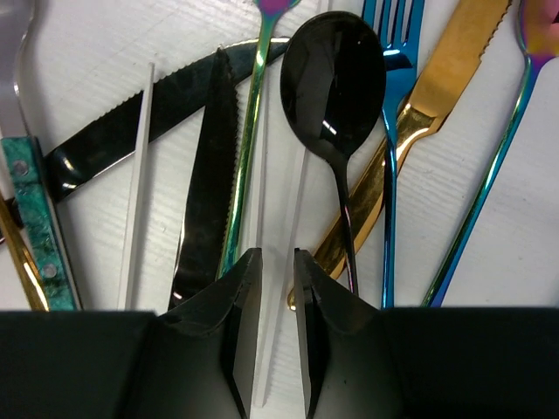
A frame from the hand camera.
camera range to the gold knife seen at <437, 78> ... 13.5 cm
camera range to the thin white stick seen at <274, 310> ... 17.1 cm
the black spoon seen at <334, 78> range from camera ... 12.2 cm
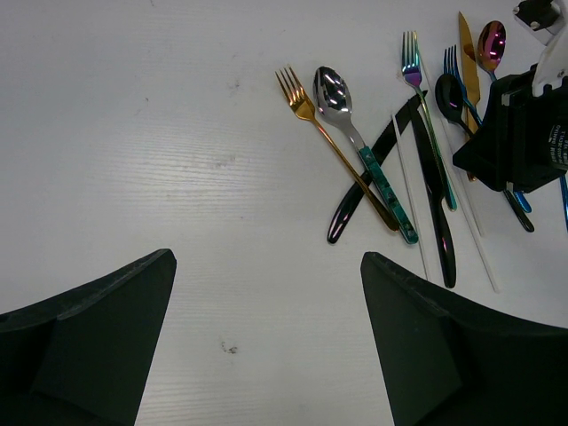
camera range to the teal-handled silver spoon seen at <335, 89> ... 36.3 cm
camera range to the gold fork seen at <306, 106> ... 37.4 cm
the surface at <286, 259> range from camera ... 35.1 cm
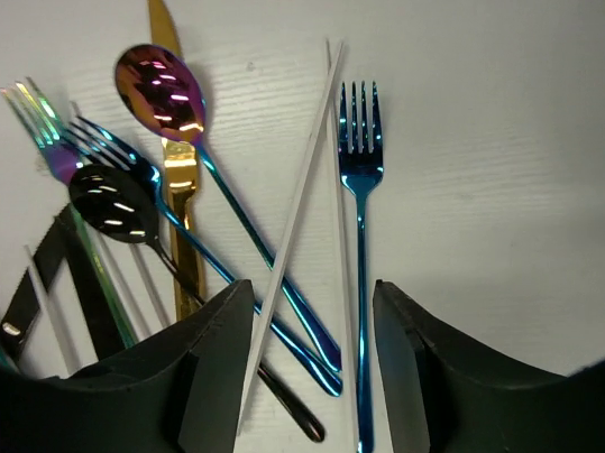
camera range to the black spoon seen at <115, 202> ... 24.7 cm
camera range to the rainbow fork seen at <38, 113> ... 26.5 cm
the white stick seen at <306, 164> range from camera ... 24.5 cm
